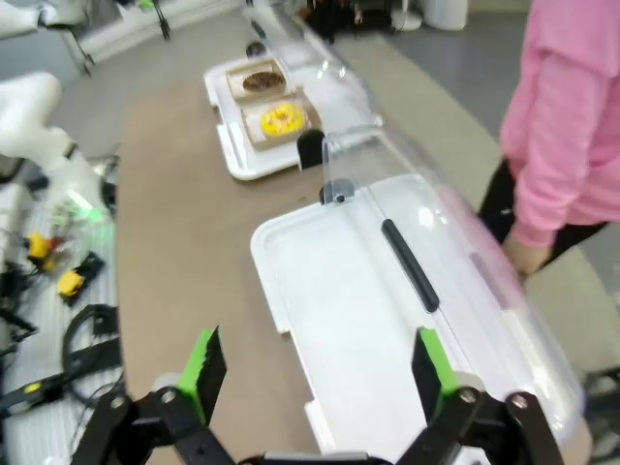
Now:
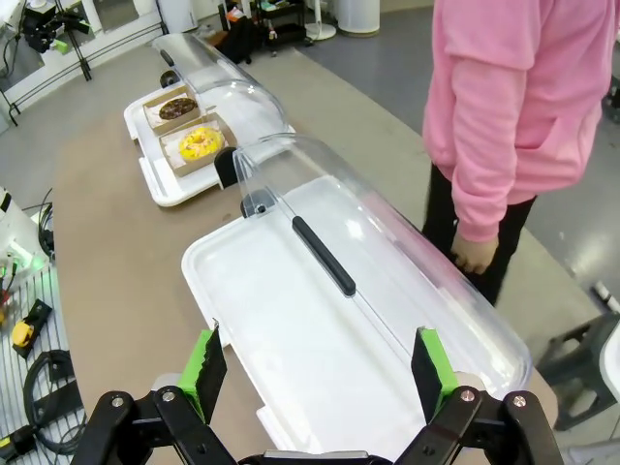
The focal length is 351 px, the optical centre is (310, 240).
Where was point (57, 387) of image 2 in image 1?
[99, 341]
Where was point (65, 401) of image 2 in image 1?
[105, 356]
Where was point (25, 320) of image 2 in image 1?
[76, 270]
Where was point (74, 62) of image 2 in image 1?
[154, 21]
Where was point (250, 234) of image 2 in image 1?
[324, 222]
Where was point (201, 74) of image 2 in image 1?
[290, 50]
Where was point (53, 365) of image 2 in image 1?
[98, 319]
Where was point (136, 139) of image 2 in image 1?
[215, 107]
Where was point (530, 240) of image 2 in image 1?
[587, 268]
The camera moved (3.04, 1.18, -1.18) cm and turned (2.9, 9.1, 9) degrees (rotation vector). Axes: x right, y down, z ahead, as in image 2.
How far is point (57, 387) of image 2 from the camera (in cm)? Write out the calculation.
Match in image 1: (99, 341)
Lens distortion: too large to triangulate
Estimated depth ≈ 56.0 cm
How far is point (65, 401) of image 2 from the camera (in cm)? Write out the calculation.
Match in image 1: (105, 356)
Lens distortion: too large to triangulate
Estimated depth ≈ 54.0 cm
